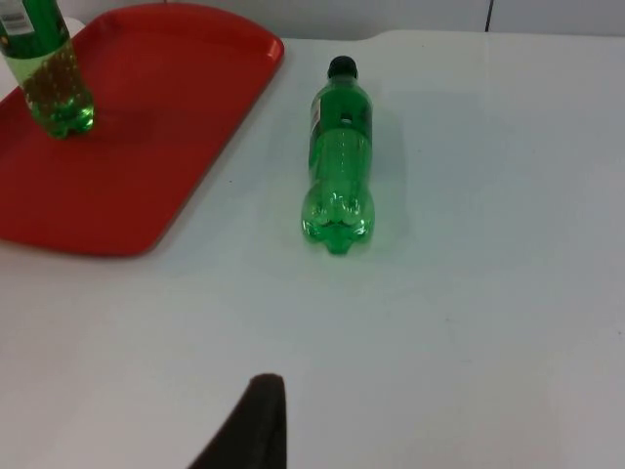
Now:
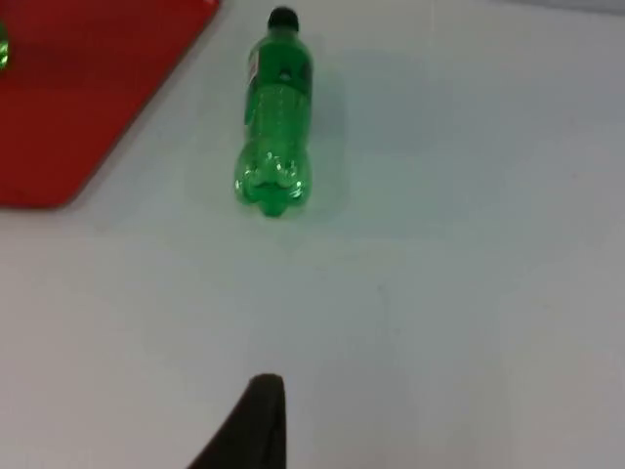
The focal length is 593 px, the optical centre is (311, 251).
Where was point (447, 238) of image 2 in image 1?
[515, 270]
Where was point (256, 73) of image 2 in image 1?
[319, 120]
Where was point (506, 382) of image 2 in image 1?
[585, 414]
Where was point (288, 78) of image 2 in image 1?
[349, 122]
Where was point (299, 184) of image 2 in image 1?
[363, 222]
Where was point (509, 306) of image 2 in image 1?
[584, 336]
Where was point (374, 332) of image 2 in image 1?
[444, 365]
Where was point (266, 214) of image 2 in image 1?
[331, 252]
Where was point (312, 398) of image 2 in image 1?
[384, 431]
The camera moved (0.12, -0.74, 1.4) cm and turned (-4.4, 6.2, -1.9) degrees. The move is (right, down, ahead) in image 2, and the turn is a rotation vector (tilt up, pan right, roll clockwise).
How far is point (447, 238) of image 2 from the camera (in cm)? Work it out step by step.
In image 1: (515, 270)
Lens distortion: small
With the camera's turn undone = (515, 270) rotated by (4.4, -6.2, 1.9) degrees = (446, 230)
Parallax in y = 230 - 238 = -8 px, too small to triangulate
Estimated depth ≈ 48.2 cm
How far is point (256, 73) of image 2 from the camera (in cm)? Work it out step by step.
In image 1: (319, 120)
Lens distortion: small
With the camera's turn undone = (319, 120) rotated by (4.4, -6.2, 1.9) degrees = (259, 70)
Parallax in x = 259 - 256 = 3 px, too small to triangulate
Estimated depth ≈ 51.2 cm
